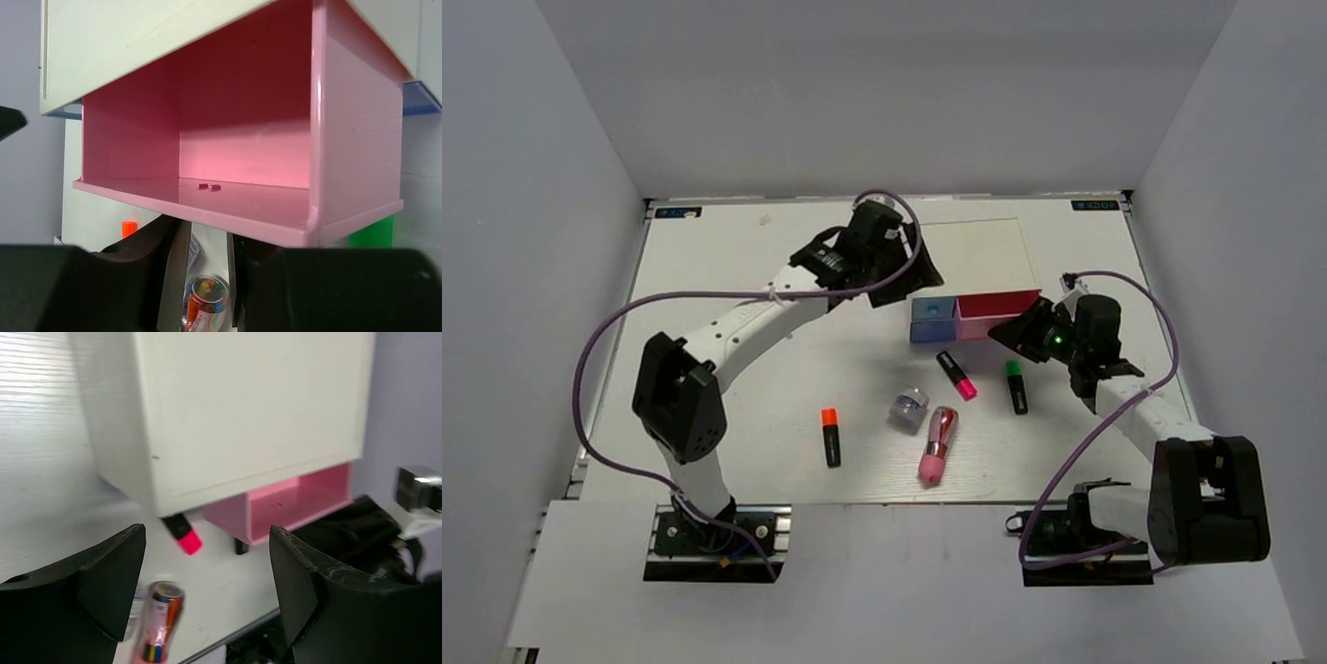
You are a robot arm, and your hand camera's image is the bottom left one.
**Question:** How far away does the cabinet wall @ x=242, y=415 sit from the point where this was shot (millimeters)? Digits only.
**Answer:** 181

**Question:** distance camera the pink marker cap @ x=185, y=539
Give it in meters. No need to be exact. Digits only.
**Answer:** 0.36

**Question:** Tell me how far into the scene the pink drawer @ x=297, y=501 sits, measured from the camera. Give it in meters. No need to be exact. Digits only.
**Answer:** 0.30

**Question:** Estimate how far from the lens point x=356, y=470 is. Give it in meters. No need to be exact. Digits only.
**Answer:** 0.62

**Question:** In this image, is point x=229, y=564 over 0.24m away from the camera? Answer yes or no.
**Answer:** yes

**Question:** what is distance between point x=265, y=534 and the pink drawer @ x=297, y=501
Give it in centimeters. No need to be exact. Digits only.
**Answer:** 9

